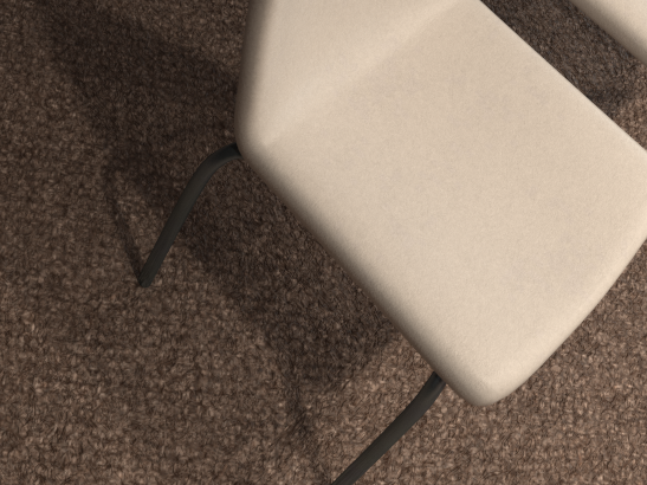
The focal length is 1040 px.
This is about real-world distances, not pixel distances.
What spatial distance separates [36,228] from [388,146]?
0.62 metres

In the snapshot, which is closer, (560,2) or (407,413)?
(407,413)

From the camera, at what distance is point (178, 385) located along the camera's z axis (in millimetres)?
1601

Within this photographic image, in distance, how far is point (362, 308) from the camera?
1727 millimetres

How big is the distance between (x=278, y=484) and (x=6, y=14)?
34.7 inches

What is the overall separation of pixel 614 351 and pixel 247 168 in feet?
2.27

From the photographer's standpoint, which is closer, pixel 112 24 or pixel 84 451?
pixel 84 451

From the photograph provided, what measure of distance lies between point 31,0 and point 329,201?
0.84 meters

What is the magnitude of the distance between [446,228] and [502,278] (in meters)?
0.09

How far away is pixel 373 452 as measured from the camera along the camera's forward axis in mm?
1408

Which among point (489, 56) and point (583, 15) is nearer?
point (489, 56)

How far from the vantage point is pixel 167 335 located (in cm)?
162

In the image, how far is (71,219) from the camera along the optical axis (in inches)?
65.1

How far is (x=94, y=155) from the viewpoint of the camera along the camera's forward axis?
1.70 metres

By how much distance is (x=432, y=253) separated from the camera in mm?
1256

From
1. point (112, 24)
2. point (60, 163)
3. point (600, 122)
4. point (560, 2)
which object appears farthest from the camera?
point (560, 2)

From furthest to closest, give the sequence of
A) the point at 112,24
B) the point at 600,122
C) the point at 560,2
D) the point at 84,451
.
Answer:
the point at 560,2, the point at 112,24, the point at 84,451, the point at 600,122

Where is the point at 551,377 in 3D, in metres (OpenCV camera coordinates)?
(0.37, 0.22, 1.77)

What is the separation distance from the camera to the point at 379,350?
1.71m

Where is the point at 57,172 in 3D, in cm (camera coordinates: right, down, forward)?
(-42, -11, 168)

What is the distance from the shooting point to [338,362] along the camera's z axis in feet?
5.52

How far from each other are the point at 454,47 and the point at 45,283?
0.70 metres

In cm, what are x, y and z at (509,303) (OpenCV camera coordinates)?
(22, 7, 126)
